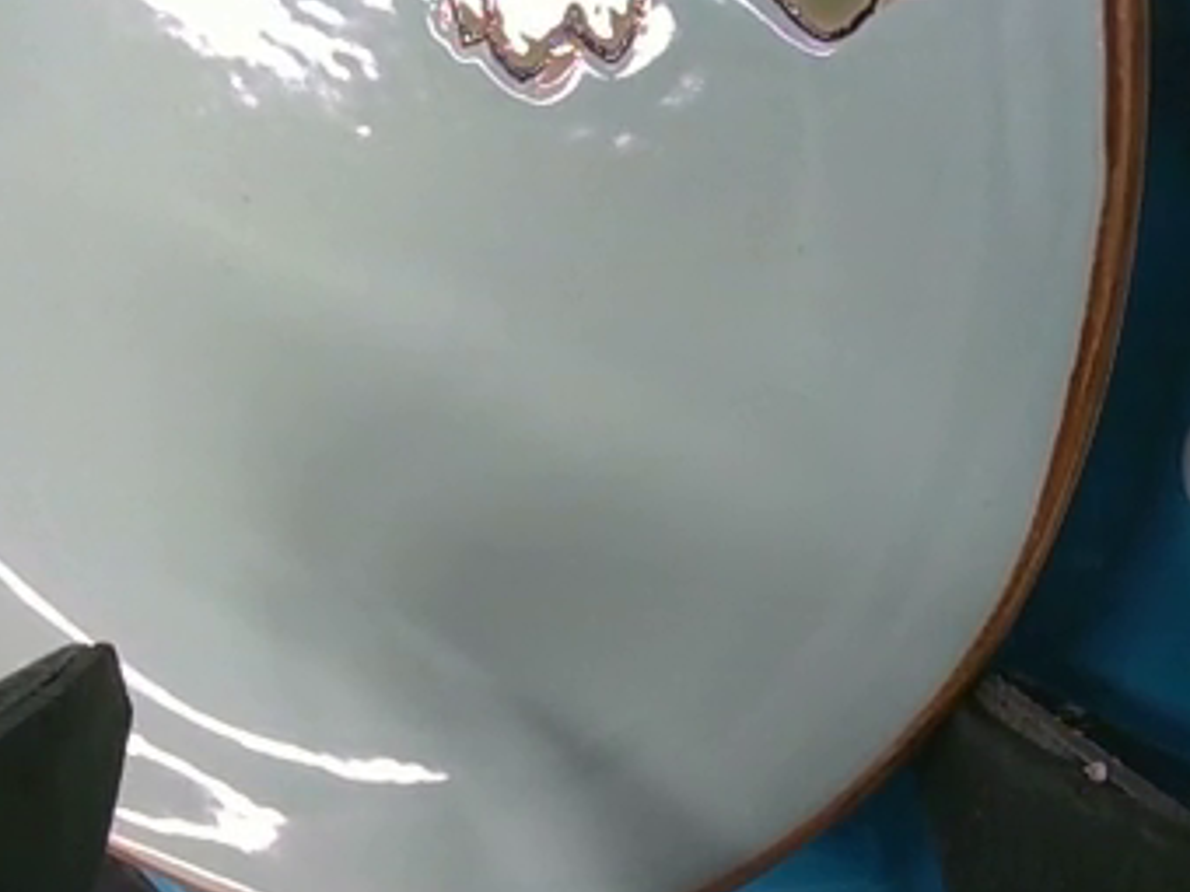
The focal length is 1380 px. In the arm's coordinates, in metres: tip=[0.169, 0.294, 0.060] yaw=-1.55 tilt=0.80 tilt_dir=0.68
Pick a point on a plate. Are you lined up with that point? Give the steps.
Plate: pixel (278, 187)
Going straight down, the gripper lands at: (557, 644)
Offset right in the image ≈ -0.037 m
Offset up in the image ≈ 0.051 m
Image right, in the arm's axes = (cos(yaw), sin(yaw)) = (cos(-1.55), sin(-1.55)) = (0.021, -1.000)
Image up, in the arm's axes = (-sin(yaw), cos(yaw)) = (1.000, 0.021)
Move = offset right * image right + offset up * image up = -0.037 * (0.021, -1.000) + 0.051 * (1.000, 0.021) = (0.050, 0.038) m
New position = tip + move = (0.169, 0.294) + (0.050, 0.038) = (0.219, 0.332) m
Length of the move = sqrt(0.050^2 + 0.038^2) = 0.063 m
Lined up (within 0.02 m)? 0.063 >= 0.02, so no
